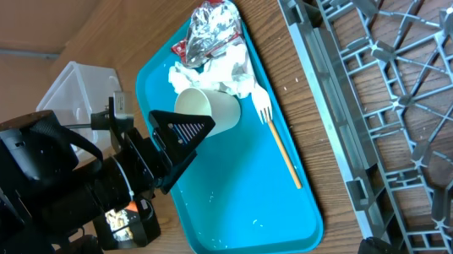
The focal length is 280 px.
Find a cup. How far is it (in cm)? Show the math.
Position in the image: (199, 101)
Edges: (185, 89), (233, 126)
Size in pixels = √((233 - 185)² + (126 - 89)²) = 61 px
Actual size ≈ 9.1 cm
Distance from the camera = focal length · actual size / size in pixels = 280 · 9.1 / 61 = 41.8 cm
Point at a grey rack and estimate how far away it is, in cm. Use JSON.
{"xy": [369, 172], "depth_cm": 29.4}
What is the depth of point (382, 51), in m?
0.285
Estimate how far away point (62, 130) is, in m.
0.257
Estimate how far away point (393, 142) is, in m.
0.307
